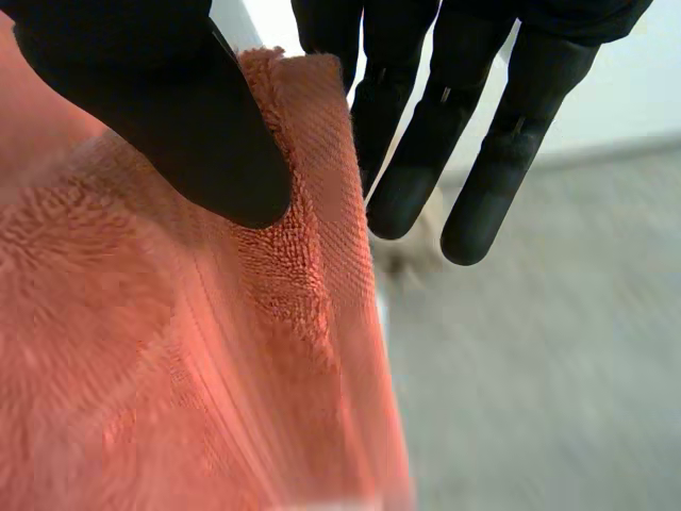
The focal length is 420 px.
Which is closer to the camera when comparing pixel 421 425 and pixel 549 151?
pixel 421 425

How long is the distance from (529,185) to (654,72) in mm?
284

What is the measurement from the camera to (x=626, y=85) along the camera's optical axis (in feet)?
2.506

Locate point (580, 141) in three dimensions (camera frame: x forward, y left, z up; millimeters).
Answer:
(823, -482, 219)

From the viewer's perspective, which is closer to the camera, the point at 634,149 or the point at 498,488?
the point at 498,488

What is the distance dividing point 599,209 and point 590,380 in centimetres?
31.0

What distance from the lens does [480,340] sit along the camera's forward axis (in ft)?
2.180

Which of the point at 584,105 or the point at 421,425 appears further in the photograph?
the point at 584,105

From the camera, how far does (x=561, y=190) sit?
0.772 m

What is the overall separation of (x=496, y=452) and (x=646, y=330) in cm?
27.7

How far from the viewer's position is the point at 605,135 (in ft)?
2.653

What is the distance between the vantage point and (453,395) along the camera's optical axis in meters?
0.631

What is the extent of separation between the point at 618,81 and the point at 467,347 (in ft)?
1.857

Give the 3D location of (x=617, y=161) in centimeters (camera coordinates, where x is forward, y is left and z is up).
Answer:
(76.6, -51.8, 16.7)

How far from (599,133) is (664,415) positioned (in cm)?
53.7

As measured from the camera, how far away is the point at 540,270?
2.286 ft

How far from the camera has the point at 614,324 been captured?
2.007 ft

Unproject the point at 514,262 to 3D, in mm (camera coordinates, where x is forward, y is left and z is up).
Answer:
(721, -306, -18)

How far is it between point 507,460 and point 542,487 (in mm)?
49

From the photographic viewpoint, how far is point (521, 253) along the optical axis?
0.726m

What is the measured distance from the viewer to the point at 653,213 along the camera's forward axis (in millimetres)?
687
